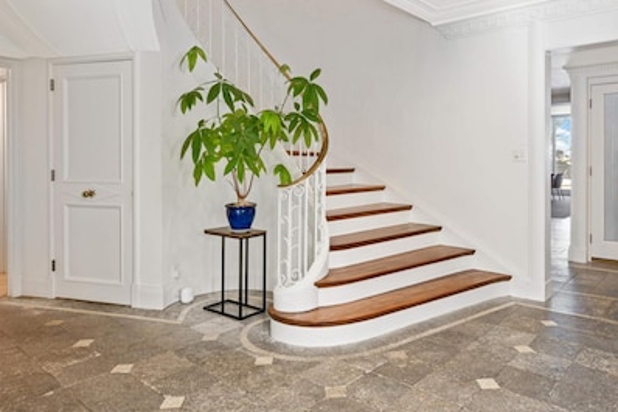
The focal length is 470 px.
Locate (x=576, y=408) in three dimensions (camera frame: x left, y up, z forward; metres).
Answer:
(-1.38, -1.03, 2.41)

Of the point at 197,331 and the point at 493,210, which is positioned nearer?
the point at 197,331

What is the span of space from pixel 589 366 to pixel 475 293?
1260 mm

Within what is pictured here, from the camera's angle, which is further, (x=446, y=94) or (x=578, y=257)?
(x=578, y=257)

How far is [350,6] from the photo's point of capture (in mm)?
5361

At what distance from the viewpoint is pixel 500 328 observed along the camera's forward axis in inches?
138

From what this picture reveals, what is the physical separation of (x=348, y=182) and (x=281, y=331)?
241 cm

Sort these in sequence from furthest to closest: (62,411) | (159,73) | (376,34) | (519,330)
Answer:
(376,34), (159,73), (519,330), (62,411)

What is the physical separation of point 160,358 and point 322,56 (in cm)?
392

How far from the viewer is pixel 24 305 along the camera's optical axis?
450cm

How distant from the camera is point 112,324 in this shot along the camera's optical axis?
3.95m

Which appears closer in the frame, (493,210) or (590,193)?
(493,210)

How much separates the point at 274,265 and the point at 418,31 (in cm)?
282

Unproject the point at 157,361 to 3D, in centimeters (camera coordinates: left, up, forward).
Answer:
(93, -95, 320)

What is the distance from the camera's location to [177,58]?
13.9ft

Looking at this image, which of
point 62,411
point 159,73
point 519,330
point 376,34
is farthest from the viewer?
point 376,34

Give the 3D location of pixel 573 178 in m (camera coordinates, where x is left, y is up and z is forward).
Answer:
(-3.30, 0.35, 5.59)

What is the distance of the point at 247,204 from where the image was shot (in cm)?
400

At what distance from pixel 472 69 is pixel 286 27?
2.60 metres

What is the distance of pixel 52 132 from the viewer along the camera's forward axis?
4.57 meters

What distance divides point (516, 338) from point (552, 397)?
0.82m

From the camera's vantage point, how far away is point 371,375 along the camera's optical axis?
2882 millimetres

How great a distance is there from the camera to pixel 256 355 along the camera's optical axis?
3239 millimetres
